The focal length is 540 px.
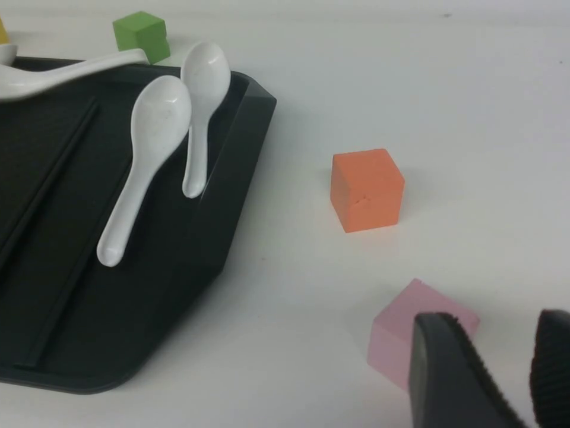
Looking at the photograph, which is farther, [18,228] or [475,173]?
[475,173]

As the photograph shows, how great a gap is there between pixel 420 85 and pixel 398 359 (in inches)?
11.31

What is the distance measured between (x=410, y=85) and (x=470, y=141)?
3.48 inches

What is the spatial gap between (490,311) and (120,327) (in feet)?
0.63

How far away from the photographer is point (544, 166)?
1.224ft

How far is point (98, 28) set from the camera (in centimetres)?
56.3

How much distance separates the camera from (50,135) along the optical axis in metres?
0.41

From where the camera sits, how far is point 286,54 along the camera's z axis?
1.666ft

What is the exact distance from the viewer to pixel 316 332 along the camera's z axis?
27.5 centimetres

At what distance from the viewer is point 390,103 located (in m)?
0.44

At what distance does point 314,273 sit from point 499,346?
102 millimetres

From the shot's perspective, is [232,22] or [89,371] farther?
[232,22]

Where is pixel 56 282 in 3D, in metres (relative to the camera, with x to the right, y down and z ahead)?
(-0.127, 0.038, 0.300)

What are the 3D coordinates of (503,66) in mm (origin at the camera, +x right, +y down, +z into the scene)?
(192, -130, 481)

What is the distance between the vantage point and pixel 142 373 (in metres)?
0.26

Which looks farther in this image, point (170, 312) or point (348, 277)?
point (348, 277)

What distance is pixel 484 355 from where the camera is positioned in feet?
0.86

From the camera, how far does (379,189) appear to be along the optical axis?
0.31 meters

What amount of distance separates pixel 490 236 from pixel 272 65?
10.33 inches

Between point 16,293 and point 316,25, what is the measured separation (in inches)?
15.49

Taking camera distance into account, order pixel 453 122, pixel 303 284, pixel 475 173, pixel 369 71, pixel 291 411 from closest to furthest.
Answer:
pixel 291 411
pixel 303 284
pixel 475 173
pixel 453 122
pixel 369 71

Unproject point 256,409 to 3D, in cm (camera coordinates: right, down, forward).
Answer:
(-1.3, 8.9, 24.5)

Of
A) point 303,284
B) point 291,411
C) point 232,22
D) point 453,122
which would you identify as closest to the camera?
point 291,411
